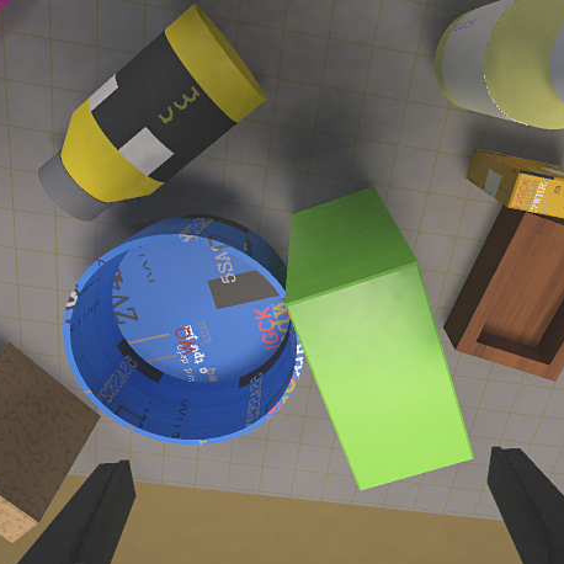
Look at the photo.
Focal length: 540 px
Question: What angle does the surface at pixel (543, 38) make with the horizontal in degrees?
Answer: 71 deg

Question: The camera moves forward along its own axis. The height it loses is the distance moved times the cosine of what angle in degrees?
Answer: 22 deg

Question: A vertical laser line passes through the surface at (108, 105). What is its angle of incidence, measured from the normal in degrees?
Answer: 36 deg

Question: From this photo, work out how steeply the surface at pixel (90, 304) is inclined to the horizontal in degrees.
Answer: 85 deg

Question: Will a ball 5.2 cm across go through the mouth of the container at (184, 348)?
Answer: yes

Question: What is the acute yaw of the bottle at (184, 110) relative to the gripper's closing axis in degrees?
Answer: 36 deg

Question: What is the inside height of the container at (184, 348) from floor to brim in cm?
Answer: 4.5 cm

